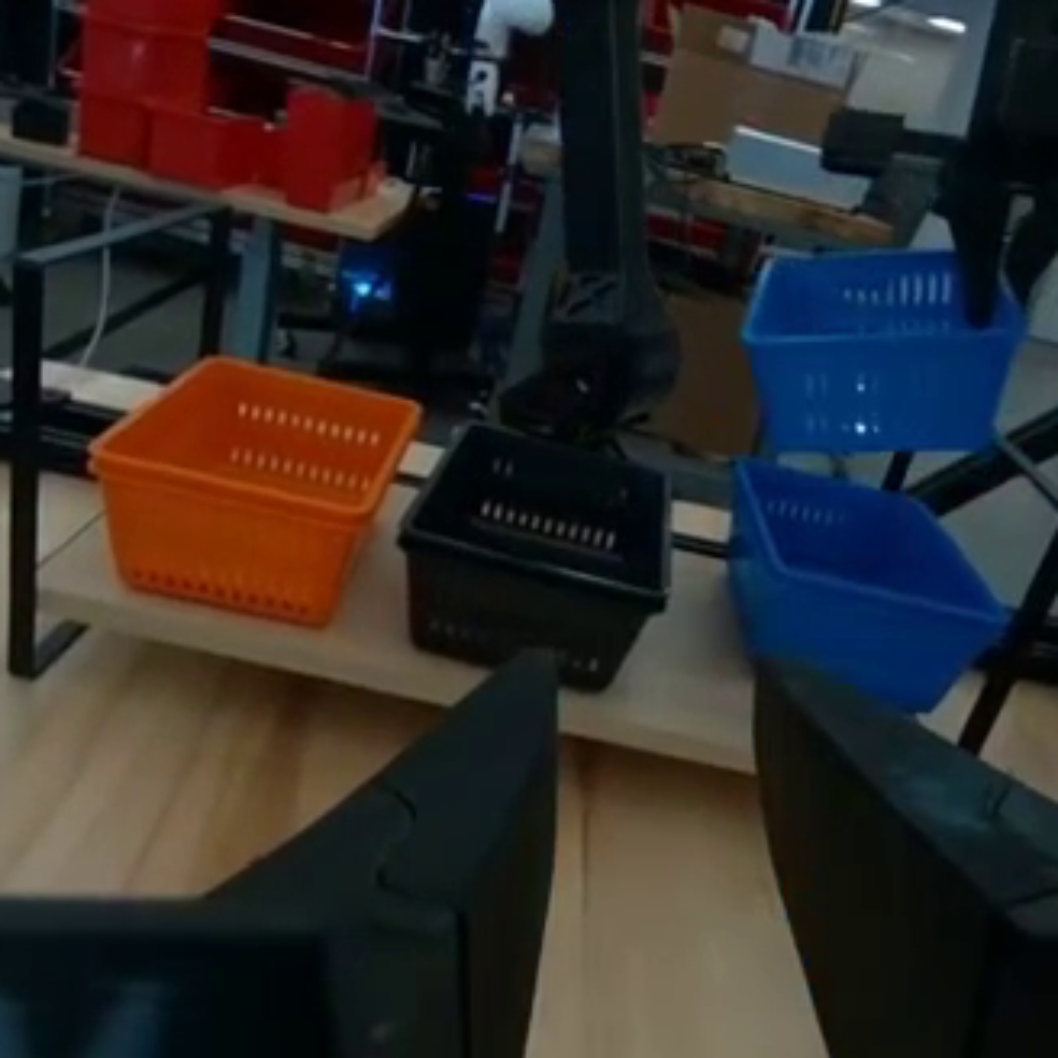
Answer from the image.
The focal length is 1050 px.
The position of the blue basket at (882, 375), relative to the orange basket at (237, 559) in the camera's left/right, up/down and forward/back directions, is 11.3 inches right, 3.4 inches up and 2.8 inches forward.
From the camera's view, relative to the black basket at (540, 517), the orange basket at (237, 559) is on the left.
